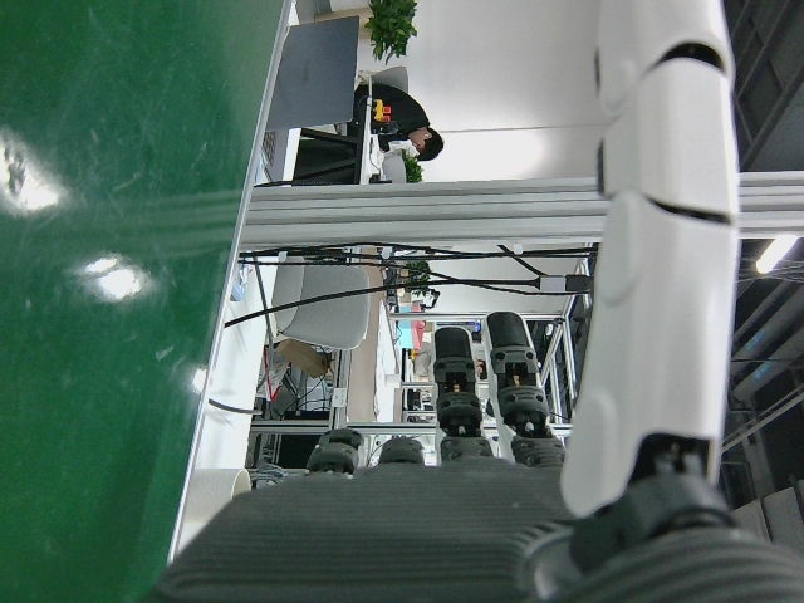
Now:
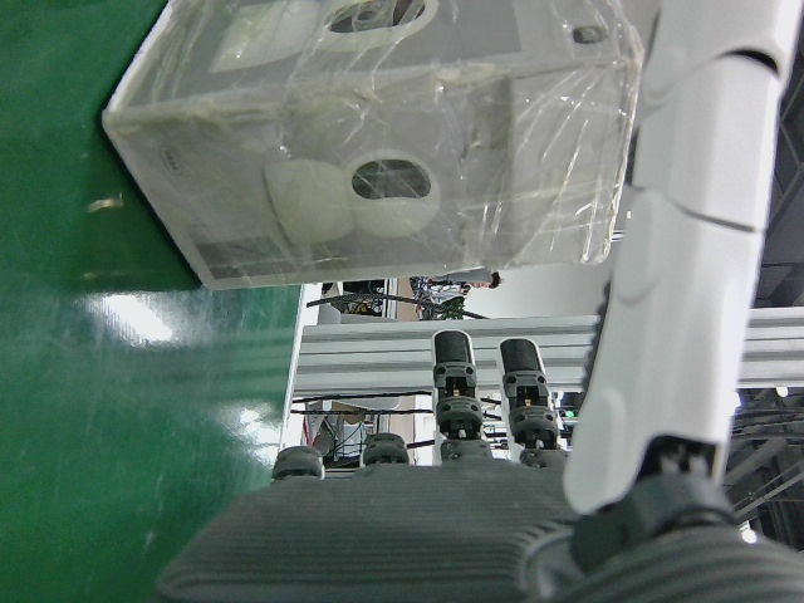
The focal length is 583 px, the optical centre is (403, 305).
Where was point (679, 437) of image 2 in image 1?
on the gripper
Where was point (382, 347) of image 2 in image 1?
[328, 205]
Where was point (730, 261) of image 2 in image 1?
moved
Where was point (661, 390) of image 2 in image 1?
moved
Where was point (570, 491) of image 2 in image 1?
on the gripper
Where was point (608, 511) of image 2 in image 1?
on the gripper
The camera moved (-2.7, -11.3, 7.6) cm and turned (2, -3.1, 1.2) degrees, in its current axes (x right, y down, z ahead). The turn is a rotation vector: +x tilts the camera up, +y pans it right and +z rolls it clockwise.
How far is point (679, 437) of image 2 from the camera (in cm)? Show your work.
Same point in image 1: it moves with the camera, so can't triangulate
Depth: about 8.4 cm
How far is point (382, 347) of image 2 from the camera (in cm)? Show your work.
Same point in image 1: (328, 205)
Lens distortion: small
With the camera's turn undone = (328, 205) rotated by (-2, 3.1, -1.2) degrees = (358, 228)
Shift in y = 228 - 347 = -119 px
Pixels from centre = 228 - 305 = -77 px
Depth = (focal length * move down - pixels from centre * move ahead) / shift = (583 * (-11.3) - (-77) * 7.6) / (-119) = (-6587.9 - (-585.2)) / (-119) = -6002.7 / (-119) = 50.4 cm
